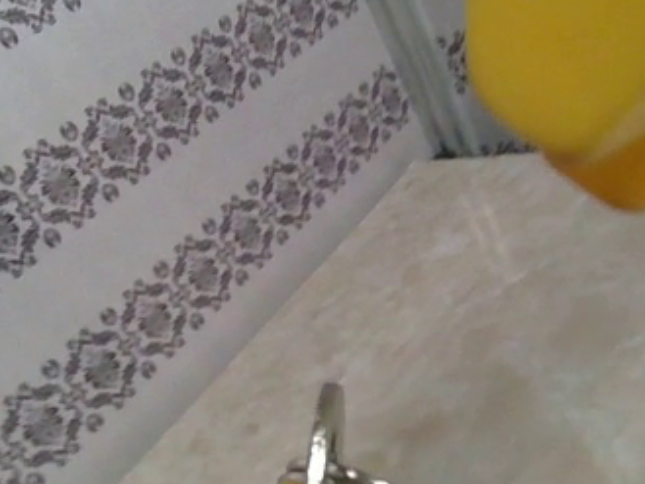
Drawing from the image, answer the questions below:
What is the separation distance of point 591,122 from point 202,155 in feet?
2.02

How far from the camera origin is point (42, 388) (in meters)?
0.56

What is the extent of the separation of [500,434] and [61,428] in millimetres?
324

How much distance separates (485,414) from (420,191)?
13.26 inches

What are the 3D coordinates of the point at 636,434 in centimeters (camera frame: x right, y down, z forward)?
(16.9, 10.3, 41.2)

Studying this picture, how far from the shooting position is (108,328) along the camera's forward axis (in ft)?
1.98

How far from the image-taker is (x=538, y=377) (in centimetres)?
48.2

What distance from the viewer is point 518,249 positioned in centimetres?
61.2

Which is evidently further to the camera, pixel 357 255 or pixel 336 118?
pixel 336 118

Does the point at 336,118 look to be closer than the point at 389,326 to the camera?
No

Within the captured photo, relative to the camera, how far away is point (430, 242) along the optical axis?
2.238ft

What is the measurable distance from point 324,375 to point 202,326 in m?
0.13

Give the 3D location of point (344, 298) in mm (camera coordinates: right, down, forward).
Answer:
(19, 49, 665)

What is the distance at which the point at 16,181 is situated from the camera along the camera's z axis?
0.56m

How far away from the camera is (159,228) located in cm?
63.5

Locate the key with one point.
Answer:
(326,453)

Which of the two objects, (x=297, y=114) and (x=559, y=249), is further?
(x=297, y=114)

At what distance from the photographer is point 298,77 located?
0.74 meters
